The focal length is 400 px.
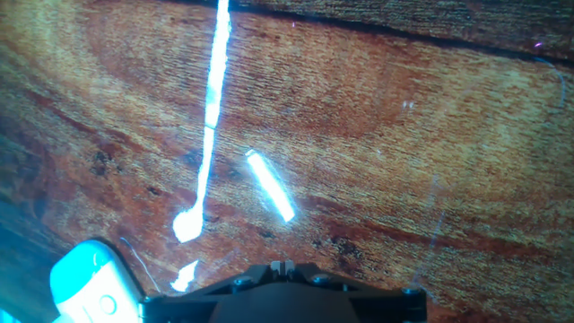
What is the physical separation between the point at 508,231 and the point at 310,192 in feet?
0.538

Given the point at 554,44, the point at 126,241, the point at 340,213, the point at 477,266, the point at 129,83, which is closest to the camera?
the point at 554,44

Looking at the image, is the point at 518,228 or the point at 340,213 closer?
the point at 518,228

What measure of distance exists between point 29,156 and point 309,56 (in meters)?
0.449

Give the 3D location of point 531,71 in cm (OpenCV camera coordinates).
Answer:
(16.5, -5.9, 27.9)

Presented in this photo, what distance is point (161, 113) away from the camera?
44.1 centimetres

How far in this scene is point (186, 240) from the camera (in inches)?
18.43

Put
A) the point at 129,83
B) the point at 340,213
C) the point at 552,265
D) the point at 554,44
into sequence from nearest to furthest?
the point at 554,44 < the point at 552,265 < the point at 340,213 < the point at 129,83

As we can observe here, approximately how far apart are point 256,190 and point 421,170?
0.532 feet

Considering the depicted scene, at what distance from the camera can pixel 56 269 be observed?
563 mm

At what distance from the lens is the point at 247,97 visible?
38.8 centimetres

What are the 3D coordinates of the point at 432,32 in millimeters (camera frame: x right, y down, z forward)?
(106, -93, 303)

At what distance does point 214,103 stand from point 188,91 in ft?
0.112

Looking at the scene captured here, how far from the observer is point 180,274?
486mm

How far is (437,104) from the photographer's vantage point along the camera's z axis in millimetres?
313

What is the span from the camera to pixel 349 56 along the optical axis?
0.335 m

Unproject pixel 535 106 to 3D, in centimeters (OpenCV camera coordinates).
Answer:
(17.1, -3.6, 28.3)

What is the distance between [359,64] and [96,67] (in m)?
0.314

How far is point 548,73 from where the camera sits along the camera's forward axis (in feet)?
0.904

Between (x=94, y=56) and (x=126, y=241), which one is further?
(x=126, y=241)

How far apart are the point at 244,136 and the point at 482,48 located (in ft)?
0.724

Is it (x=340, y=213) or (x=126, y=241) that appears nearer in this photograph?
(x=340, y=213)

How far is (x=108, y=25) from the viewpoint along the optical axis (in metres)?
0.448
